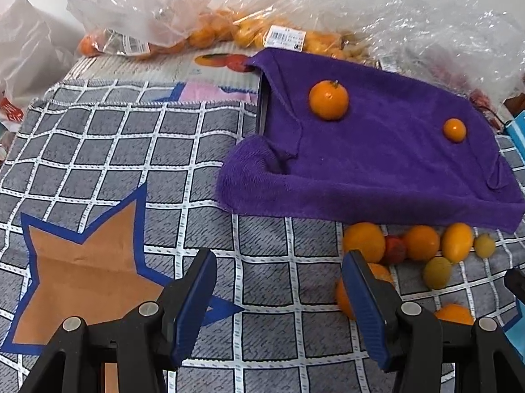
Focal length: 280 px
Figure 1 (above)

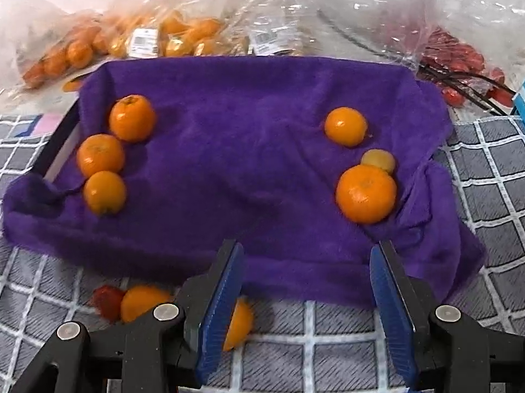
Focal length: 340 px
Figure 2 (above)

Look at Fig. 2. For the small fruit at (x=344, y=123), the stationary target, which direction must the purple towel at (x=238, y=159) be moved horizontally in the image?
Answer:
Right.
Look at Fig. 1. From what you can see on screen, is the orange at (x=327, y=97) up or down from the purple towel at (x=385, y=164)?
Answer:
Up.
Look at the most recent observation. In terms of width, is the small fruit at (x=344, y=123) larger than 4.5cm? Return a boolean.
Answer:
False
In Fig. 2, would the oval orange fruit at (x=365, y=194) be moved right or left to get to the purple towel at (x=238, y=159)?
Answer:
Left.
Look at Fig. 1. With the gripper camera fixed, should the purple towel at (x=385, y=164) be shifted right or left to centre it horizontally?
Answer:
Left.
